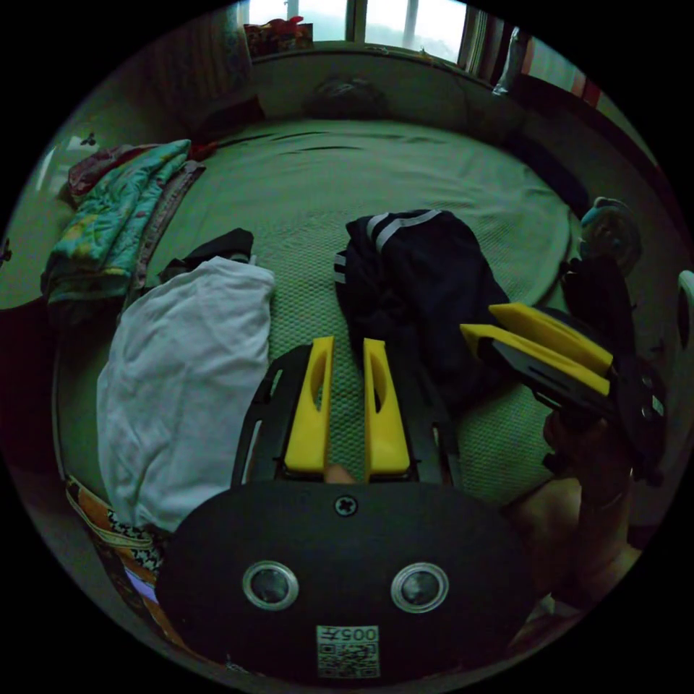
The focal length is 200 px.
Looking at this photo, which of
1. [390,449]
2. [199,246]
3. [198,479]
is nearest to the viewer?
[390,449]

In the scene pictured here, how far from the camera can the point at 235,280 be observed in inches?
7.94

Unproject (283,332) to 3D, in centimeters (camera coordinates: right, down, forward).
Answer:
(-7.8, -2.4, 22.8)

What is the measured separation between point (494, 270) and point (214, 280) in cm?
41.7

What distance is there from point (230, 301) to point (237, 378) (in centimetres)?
8.5

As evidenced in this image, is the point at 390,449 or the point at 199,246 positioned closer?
the point at 390,449

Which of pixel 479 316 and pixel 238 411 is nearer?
pixel 238 411

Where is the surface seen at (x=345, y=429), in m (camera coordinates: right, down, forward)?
(-0.005, 0.080, 0.206)

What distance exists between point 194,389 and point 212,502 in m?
0.182

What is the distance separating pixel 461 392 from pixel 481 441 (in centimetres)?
7.1

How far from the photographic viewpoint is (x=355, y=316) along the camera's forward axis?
0.689 feet

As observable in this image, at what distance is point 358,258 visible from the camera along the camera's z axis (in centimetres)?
20.7

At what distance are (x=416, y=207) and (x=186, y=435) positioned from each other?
0.497 meters

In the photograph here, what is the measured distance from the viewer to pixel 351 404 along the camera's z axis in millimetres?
212

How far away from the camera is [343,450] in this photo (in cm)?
20.0

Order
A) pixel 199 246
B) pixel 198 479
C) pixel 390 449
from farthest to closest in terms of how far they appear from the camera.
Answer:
pixel 199 246 > pixel 198 479 > pixel 390 449

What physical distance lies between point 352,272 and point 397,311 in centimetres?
6.4

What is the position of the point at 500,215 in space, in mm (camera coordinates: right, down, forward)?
(354, -322, 331)

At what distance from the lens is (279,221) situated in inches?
11.32

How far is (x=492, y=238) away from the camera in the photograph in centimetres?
30.3

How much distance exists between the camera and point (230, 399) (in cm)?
18.6

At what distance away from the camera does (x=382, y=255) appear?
0.201 meters

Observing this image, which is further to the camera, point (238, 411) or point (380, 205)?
point (380, 205)
